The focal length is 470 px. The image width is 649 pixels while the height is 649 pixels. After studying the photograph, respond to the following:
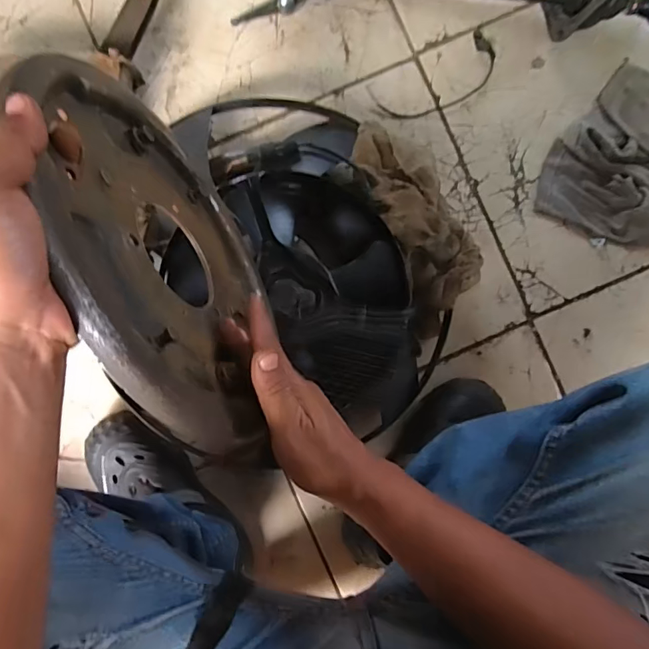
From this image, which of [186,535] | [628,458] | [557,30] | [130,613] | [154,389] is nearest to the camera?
[154,389]

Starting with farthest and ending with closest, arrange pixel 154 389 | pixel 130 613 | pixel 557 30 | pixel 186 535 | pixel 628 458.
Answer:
pixel 557 30 > pixel 186 535 > pixel 628 458 > pixel 130 613 > pixel 154 389

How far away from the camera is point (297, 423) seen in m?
0.303

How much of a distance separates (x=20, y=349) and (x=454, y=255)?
512 millimetres

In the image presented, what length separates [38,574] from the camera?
0.221 m

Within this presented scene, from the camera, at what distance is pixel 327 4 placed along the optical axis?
0.666 metres

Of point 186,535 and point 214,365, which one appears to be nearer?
point 214,365

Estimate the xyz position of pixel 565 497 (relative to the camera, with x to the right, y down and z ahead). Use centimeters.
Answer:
(16.5, 12.1, 34.2)

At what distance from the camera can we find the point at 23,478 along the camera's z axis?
0.206 meters

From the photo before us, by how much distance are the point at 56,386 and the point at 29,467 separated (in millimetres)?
40

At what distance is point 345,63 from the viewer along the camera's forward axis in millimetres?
673

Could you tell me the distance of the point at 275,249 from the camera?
534mm

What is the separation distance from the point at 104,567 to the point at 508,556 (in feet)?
0.832

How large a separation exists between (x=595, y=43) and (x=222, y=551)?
0.815 meters

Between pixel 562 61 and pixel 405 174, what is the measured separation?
11.53 inches

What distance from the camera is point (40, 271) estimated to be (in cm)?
20.4

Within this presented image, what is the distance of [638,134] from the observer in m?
0.677

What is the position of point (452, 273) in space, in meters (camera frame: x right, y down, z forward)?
(0.155, -0.061, 0.610)

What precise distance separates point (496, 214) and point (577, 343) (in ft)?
0.689

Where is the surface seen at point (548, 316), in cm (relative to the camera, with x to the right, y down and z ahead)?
(30.6, -0.9, 69.7)

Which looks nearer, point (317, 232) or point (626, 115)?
point (317, 232)

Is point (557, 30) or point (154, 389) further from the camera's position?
point (557, 30)

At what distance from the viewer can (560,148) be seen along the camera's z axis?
69.2 centimetres
